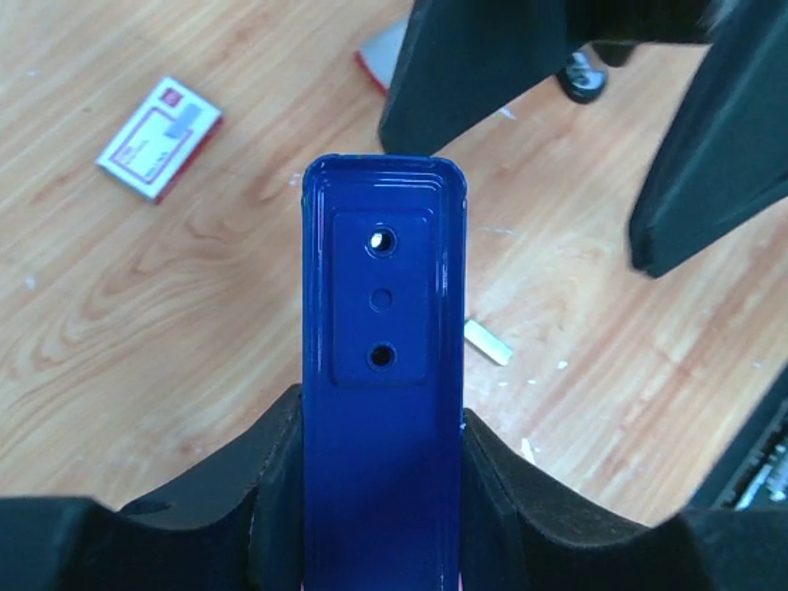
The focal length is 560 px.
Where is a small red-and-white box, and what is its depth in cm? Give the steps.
Location: (175, 121)
Opposite edges: (126, 184), (195, 94)
Size in the image = sqrt((195 - 126)^2 + (184 - 94)^2) = 113 px
Actual size: about 7.0 cm
Distance = focal length * actual size / size in the image = 560 * 7.0 / 113 = 34.7 cm
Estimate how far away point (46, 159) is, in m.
0.323
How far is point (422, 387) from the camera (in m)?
0.117
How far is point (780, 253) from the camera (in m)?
0.436
